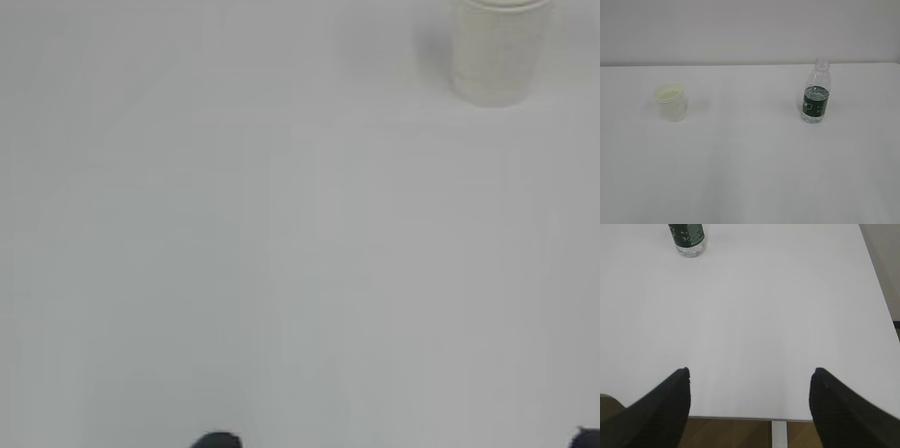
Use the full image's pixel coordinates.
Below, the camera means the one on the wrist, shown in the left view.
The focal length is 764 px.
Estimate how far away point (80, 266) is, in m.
0.380
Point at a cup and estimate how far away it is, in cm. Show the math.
Position in the image: (503, 25)
Edges: (450, 23), (546, 23)
Size in the image = 546 - 450 = 96 px
Actual size ≈ 4.9 cm
Distance = focal length * actual size / size in the image = 764 * 4.9 / 96 = 39.0 cm
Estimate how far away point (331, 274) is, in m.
0.377
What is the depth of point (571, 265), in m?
0.379
